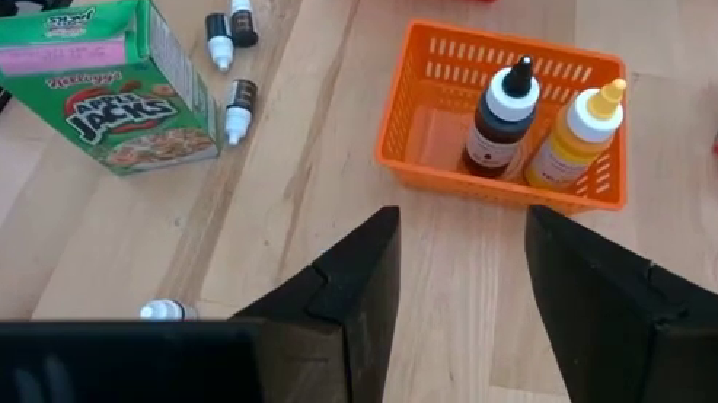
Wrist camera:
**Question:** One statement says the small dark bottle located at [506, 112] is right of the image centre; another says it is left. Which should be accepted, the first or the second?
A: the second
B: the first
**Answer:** B

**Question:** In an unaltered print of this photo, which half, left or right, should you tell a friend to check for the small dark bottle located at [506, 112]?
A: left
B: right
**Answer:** B

